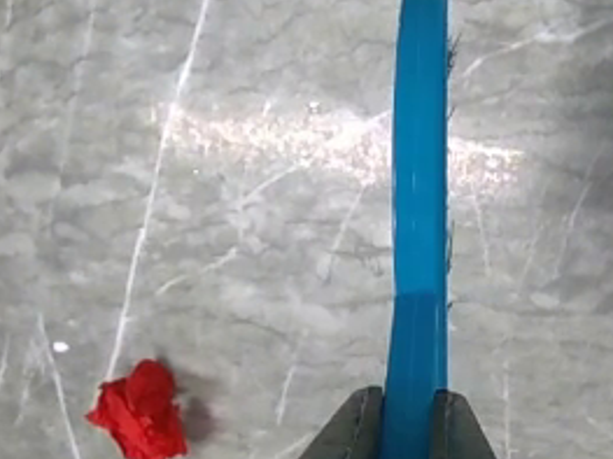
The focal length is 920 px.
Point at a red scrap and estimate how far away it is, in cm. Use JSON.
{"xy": [136, 408], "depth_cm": 36.3}
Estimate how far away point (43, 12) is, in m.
0.330
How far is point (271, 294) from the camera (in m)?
0.346
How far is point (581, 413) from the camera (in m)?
0.323
